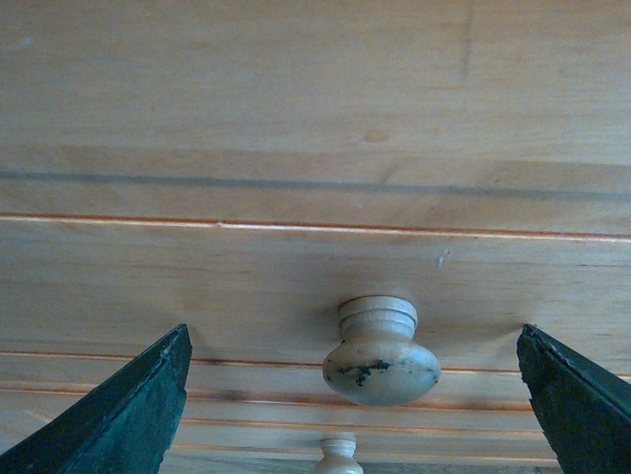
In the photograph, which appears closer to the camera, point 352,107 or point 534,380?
point 352,107

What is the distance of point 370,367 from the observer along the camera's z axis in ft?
0.25

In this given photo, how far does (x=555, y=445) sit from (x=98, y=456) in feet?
0.30

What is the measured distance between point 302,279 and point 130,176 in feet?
0.12

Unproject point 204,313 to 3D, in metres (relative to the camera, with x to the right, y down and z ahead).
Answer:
(-0.027, 0.019, 0.097)

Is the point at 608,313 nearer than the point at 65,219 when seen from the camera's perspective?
No

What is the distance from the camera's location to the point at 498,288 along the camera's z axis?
84 millimetres

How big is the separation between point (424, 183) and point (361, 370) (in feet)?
0.12

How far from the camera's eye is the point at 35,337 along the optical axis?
0.11 m

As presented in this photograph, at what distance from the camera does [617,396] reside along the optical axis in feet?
0.23

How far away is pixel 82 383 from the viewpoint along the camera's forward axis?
0.483ft

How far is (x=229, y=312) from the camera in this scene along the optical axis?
0.313ft

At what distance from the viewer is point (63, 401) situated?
0.17m

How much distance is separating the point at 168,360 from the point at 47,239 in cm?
3.3

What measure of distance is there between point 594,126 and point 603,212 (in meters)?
0.02

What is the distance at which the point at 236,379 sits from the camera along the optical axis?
13.5 cm

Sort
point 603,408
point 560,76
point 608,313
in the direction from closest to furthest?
point 560,76 < point 603,408 < point 608,313

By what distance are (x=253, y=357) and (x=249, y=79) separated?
3.44 inches

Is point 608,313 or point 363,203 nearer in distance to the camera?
point 363,203

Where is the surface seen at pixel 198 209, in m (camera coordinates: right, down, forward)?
(-0.020, -0.005, 0.067)

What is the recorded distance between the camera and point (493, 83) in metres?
0.05

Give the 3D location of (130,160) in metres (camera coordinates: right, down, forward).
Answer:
(-0.028, -0.012, 0.060)

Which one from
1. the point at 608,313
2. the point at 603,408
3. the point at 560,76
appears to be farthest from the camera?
the point at 608,313
